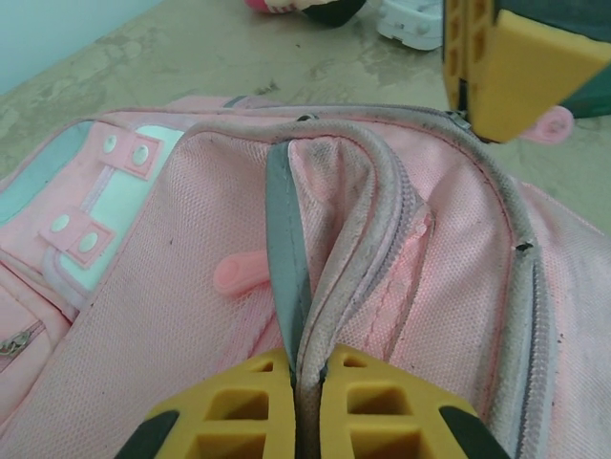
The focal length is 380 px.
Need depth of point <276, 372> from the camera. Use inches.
3.0
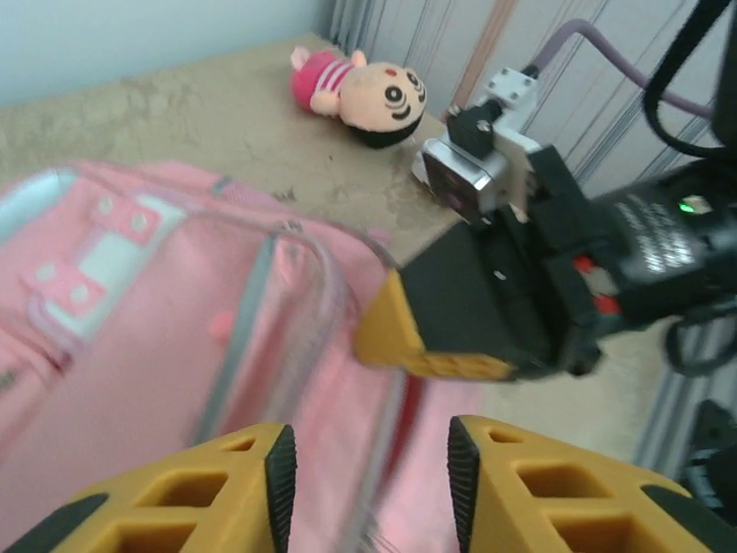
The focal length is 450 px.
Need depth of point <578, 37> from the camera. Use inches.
23.2
